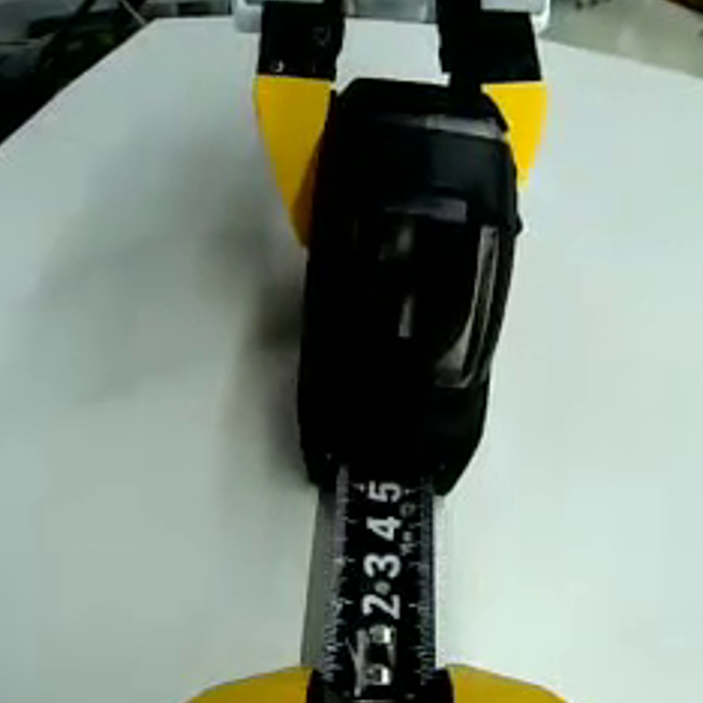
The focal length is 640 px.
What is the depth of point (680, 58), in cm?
319.1
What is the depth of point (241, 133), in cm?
30.8
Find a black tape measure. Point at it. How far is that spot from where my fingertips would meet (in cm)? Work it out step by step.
Where the fingertips would meet: at (399, 650), depth ≈ 12.5 cm
Black tape measure: at (377, 650), depth ≈ 12.1 cm
Ahead = object depth − fingertip depth = 12.1 − 12.5 = -0.4 cm
Right of the fingertips ≈ -0.5 cm
Down from the fingertips ≈ -0.2 cm
Total distance = √(ahead² + right² + down²) = √((-0.4)² + (-0.5)² + (-0.2)²) = 0.7 cm
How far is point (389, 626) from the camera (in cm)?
12.5
